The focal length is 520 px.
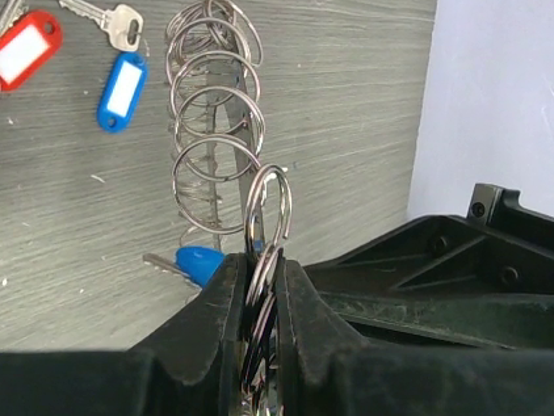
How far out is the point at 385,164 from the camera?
594 mm

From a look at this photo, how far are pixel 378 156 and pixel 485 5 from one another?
0.758 feet

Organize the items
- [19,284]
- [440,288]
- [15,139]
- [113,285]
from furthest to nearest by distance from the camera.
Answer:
[113,285] → [19,284] → [15,139] → [440,288]

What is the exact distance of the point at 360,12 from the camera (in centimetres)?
47.8

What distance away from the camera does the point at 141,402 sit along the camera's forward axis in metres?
0.032

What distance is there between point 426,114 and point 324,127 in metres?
0.264

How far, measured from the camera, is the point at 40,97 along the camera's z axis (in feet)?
0.865

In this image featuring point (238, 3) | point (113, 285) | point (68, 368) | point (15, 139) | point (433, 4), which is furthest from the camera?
point (433, 4)

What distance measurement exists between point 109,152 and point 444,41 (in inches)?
19.01

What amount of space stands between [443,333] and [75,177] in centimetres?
22.1

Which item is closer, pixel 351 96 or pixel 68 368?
pixel 68 368

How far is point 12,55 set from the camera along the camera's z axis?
0.243 m

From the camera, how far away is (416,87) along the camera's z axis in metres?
0.609

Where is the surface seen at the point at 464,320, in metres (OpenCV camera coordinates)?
(0.055, 0.033, 0.153)

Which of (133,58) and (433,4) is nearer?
(133,58)

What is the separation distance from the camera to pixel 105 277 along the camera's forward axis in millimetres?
325

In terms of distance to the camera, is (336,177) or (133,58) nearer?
(133,58)

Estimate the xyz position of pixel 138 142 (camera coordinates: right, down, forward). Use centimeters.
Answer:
(-8.7, -4.1, 32.0)

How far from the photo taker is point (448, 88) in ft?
2.166

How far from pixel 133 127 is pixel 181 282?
126 millimetres

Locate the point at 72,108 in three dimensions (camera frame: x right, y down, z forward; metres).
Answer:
(-0.112, -0.055, 0.279)

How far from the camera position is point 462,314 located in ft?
0.502

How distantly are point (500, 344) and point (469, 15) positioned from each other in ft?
1.884
